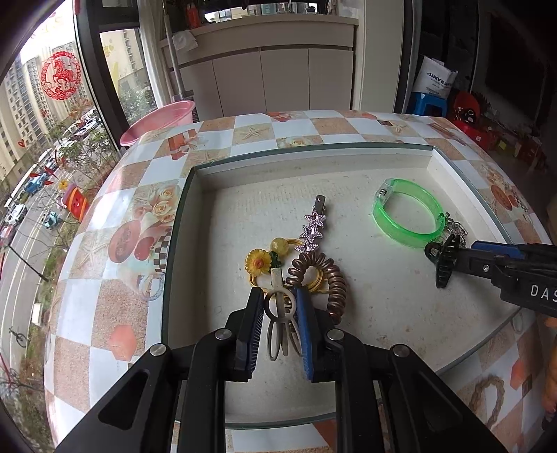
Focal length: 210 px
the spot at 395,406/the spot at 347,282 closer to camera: the spot at 395,406
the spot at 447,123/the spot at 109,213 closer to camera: the spot at 109,213
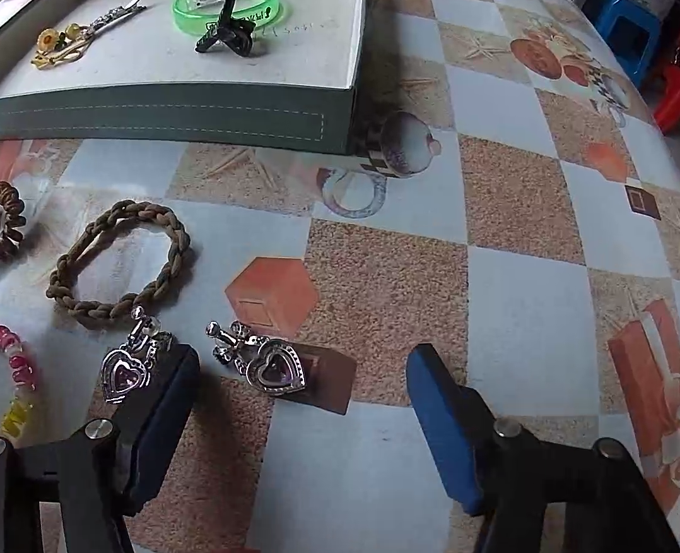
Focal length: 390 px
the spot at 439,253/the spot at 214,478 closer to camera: the spot at 214,478
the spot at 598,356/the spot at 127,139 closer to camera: the spot at 598,356
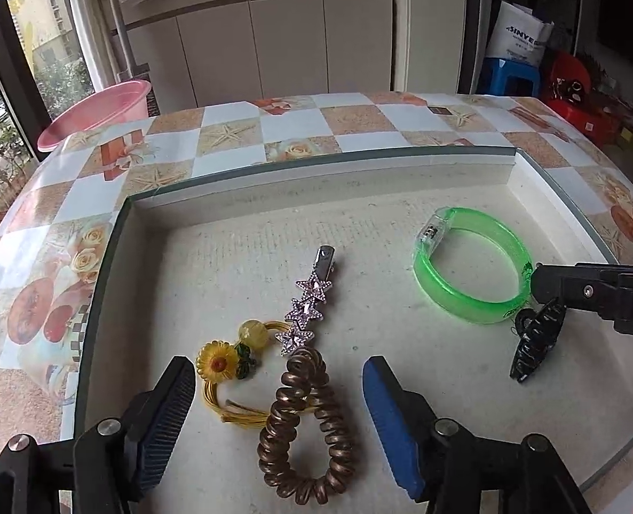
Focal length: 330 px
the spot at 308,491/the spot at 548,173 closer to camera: the spot at 308,491
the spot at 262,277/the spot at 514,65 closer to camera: the spot at 262,277
